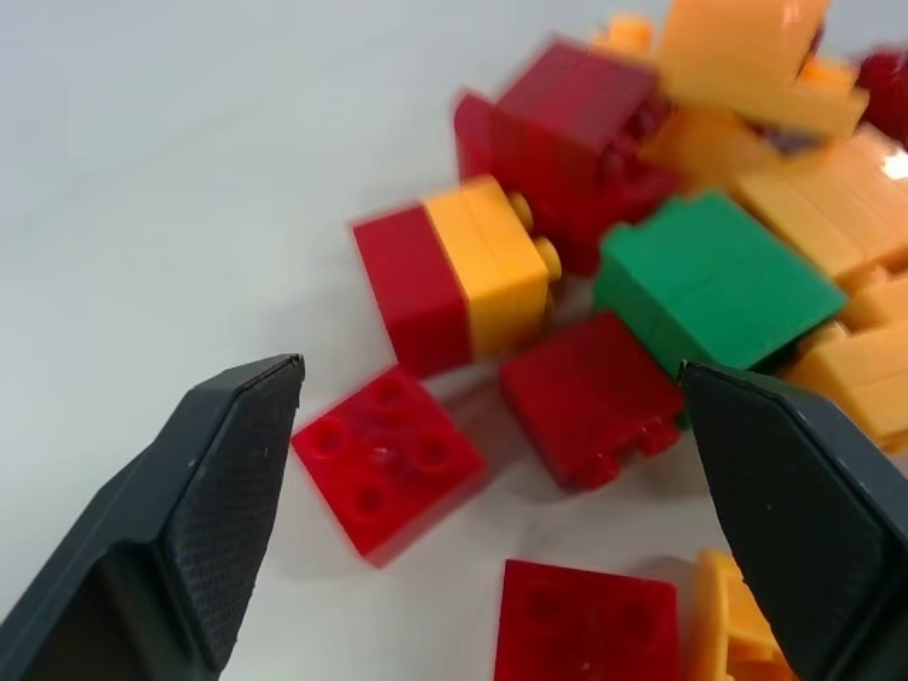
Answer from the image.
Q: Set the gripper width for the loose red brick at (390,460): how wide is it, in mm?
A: Something like 32 millimetres.
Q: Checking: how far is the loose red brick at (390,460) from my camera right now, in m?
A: 0.121 metres, roughly.
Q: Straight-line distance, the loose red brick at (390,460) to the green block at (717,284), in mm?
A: Just about 79 millimetres.
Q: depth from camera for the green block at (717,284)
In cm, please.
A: 11.9 centimetres.
